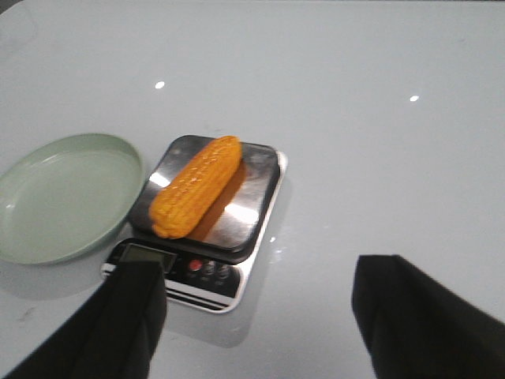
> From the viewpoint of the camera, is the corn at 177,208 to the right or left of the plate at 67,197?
right
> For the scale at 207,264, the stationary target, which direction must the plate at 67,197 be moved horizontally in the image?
right
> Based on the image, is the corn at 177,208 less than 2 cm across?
nope
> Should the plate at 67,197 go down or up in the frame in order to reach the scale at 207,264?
down
